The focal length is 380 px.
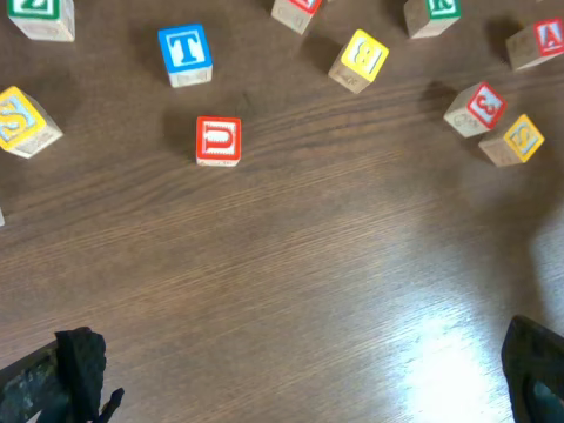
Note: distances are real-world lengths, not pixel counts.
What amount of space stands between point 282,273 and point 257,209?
54 millimetres

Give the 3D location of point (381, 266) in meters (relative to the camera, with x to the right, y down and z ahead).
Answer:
(0.084, 0.046, 0.321)

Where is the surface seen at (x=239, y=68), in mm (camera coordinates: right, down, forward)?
(-34, -113, 302)

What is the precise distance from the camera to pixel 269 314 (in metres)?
0.30

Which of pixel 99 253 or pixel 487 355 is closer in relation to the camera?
pixel 99 253

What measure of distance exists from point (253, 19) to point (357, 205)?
0.17 metres

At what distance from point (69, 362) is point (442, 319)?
315 mm

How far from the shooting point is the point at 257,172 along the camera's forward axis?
11.92 inches

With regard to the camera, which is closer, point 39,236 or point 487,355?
point 39,236

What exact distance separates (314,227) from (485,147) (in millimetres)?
175

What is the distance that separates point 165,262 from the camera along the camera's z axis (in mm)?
287

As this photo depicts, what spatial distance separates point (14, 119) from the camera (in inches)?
9.53

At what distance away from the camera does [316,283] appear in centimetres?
31.0

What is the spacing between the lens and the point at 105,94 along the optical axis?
282 mm

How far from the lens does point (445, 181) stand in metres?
0.34

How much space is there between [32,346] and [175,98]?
20.4cm

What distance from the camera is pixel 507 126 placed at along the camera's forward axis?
1.064ft

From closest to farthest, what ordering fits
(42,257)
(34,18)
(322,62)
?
(34,18) → (42,257) → (322,62)

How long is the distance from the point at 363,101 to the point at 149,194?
0.19 m

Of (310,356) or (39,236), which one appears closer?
(39,236)

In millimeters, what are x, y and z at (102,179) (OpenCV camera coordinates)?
(-130, -23, 280)

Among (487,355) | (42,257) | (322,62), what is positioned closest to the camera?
(42,257)

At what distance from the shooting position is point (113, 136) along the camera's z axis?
0.28m
